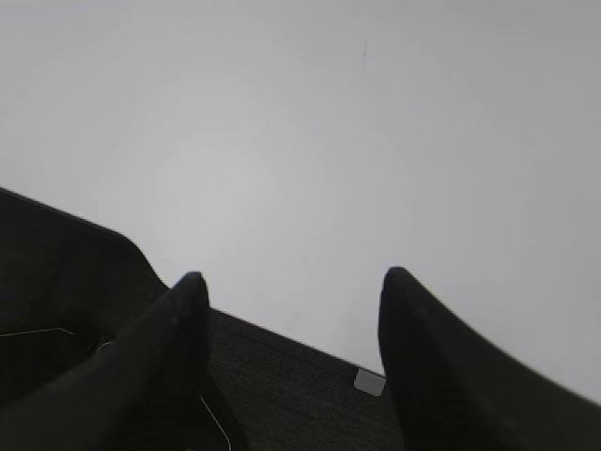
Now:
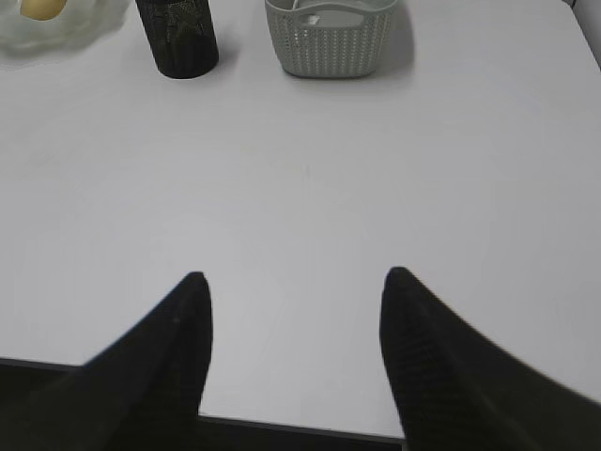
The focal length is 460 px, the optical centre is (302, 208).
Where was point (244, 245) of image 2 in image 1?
[270, 127]
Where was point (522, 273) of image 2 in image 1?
[568, 244]
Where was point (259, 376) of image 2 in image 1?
[253, 275]
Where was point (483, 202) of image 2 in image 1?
[556, 148]
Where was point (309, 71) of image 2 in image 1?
out of view
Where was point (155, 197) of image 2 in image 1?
[181, 38]
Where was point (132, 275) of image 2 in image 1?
[140, 127]
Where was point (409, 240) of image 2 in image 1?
[457, 171]
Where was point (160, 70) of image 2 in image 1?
out of view
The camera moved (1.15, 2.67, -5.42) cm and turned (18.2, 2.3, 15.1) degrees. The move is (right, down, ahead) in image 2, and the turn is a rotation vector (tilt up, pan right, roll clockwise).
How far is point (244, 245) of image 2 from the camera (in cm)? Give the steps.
Same point in image 1: (270, 127)
Lens distortion: small
Corrected for the turn = (270, 127) rotated by (-18.2, -2.3, -15.1) degrees = (251, 286)
Parallax in y = 286 - 245 = 41 px
Pixels from centre = 286 - 208 = 78 px
Depth = (focal length * move down - pixels from centre * move ahead) / parallax = (460 * 2.67 - 78 * (-5.42)) / 41 = (1228.2 - (-422.76)) / 41 = 1650.96 / 41 = 40.3 cm
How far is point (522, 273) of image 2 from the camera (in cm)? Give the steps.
Same point in image 1: (568, 244)
Lens distortion: small
Corrected for the turn = (568, 244) rotated by (-18.2, -2.3, -15.1) degrees = (577, 322)
Parallax in x = 577 - 522 = 55 px
Pixels from centre = 577 - 302 = 275 px
Depth = (focal length * move right - pixels from centre * move ahead) / parallax = (460 * 1.15 - 275 * (-5.42)) / 55 = (529 - (-1490.5)) / 55 = 2019.5 / 55 = 36.7 cm
